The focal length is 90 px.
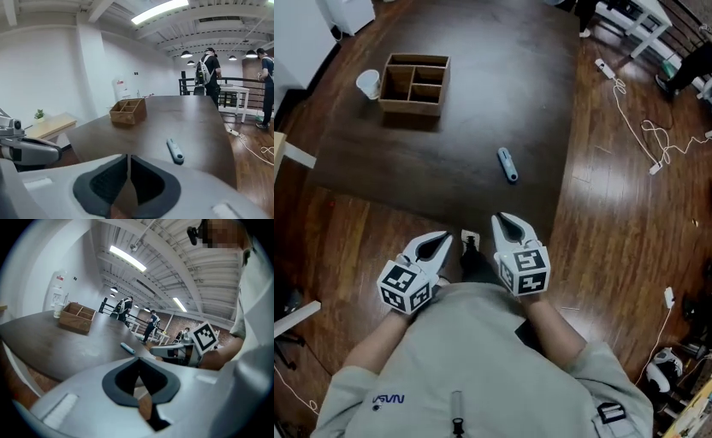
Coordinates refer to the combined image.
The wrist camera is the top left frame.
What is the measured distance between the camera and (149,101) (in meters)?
0.943

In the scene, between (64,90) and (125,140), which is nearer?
(125,140)

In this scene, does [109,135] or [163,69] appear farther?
[163,69]

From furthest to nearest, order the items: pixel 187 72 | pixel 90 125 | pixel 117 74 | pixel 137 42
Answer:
pixel 187 72, pixel 137 42, pixel 117 74, pixel 90 125

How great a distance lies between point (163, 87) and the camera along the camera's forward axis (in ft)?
14.120

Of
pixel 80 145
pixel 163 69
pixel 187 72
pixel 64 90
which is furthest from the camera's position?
pixel 187 72

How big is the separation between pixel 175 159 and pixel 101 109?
1772 mm

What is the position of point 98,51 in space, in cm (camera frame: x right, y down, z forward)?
(-78.2, -126.5, 153.3)

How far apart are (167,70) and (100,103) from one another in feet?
14.675

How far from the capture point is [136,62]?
8.863 ft

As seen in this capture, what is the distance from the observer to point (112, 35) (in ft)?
6.302

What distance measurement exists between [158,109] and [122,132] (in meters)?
0.344

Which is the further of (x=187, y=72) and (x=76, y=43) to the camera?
(x=187, y=72)

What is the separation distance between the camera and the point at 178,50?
14.761 ft

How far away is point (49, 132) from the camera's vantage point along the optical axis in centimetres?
50.5

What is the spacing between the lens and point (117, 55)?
2104mm

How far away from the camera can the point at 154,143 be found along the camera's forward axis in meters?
0.289

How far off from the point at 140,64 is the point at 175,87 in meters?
4.045

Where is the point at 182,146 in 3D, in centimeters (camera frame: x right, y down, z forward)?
(14.8, 11.8, 24.9)

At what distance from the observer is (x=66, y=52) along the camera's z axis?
3.859 feet

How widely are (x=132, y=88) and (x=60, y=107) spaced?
1.990 meters

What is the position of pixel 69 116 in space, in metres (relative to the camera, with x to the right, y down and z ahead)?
(-0.862, 0.086, 0.897)

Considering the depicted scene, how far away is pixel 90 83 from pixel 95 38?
3.323 ft
